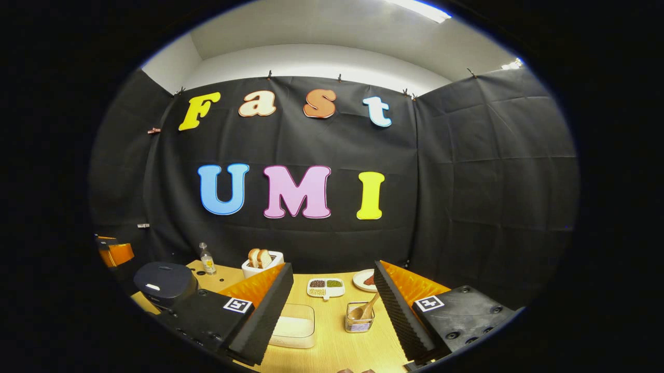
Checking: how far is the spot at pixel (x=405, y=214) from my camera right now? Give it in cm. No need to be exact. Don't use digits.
One hundred six centimetres

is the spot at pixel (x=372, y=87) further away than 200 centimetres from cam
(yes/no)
No

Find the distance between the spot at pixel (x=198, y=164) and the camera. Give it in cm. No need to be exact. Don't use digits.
Seventy-two centimetres

